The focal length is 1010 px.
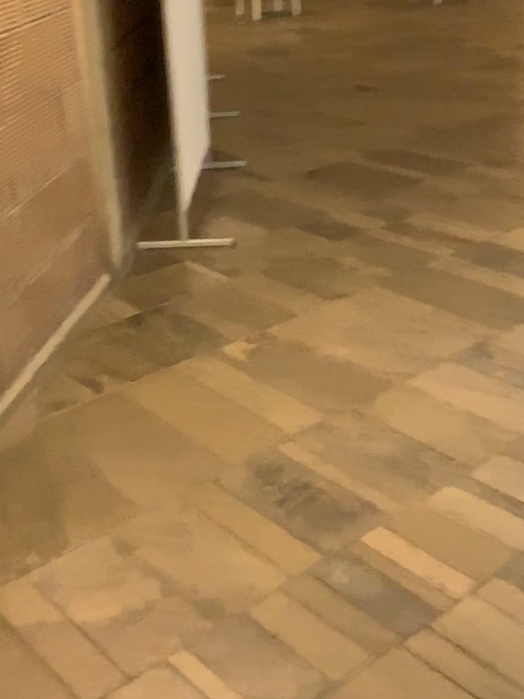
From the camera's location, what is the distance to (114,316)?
3671mm

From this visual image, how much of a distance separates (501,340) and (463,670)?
1510 millimetres

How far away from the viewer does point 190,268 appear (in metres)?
4.06

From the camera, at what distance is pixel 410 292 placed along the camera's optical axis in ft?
12.3

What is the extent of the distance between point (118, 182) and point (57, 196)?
2.43ft

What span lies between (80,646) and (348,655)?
560mm

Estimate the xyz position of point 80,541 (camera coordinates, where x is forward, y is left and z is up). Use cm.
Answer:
(250, 44, -46)

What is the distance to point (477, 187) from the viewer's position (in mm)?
4815

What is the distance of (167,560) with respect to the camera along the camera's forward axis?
7.93 ft

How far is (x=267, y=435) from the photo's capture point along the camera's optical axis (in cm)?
290

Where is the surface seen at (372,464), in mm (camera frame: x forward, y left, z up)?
(2733, -295, -306)

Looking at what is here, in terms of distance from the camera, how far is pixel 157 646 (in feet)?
7.09

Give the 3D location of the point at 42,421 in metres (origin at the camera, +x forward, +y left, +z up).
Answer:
(3.02, 0.65, -0.21)

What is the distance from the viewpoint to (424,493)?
102 inches

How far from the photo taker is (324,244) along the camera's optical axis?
4.24 m
